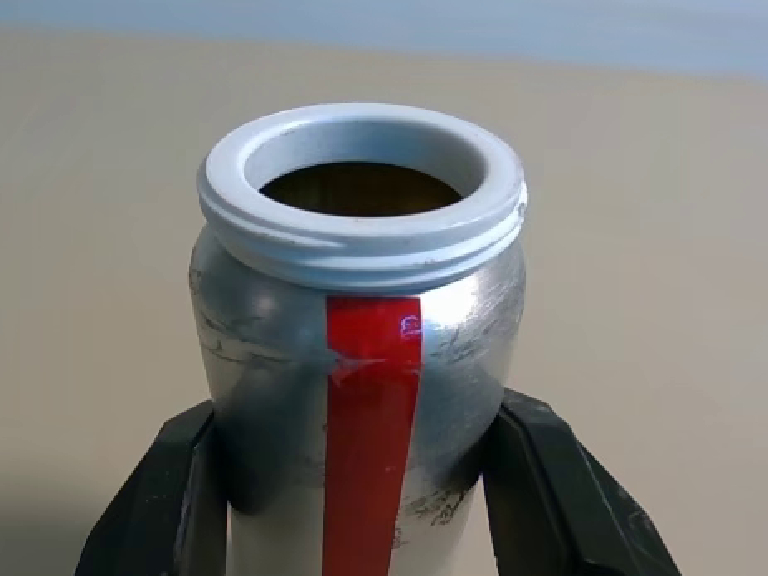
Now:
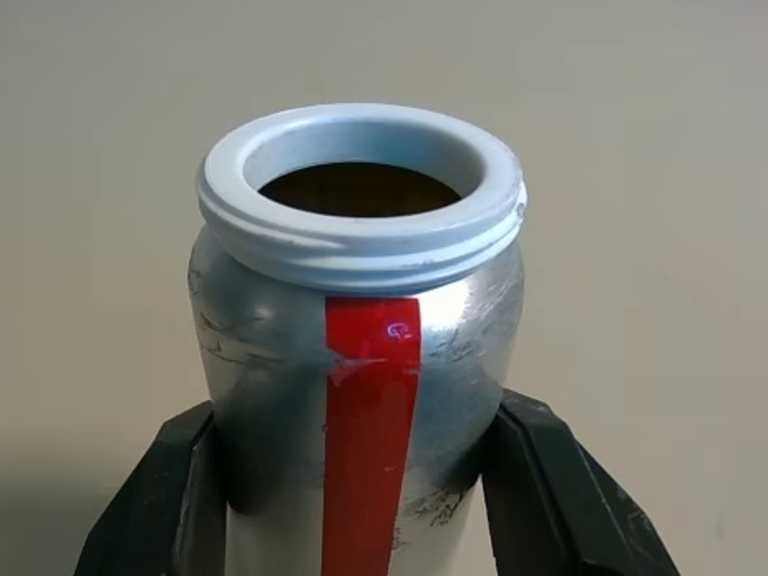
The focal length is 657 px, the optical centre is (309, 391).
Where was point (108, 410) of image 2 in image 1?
hidden
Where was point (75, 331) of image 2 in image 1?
hidden
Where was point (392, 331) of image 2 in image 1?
moved
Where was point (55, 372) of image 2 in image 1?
hidden
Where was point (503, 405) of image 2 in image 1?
on the gripper
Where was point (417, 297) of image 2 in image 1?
moved
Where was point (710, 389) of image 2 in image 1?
out of view
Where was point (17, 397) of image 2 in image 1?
hidden
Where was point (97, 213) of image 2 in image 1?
hidden
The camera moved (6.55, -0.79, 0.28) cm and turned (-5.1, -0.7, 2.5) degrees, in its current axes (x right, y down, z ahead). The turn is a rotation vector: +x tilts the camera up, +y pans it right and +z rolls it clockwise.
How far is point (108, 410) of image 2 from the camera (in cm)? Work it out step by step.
In image 1: hidden, so can't triangulate
Estimated depth ~ 22.5 cm
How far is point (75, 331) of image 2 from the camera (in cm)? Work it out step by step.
In image 1: hidden, so can't triangulate
Estimated depth ~ 25.5 cm
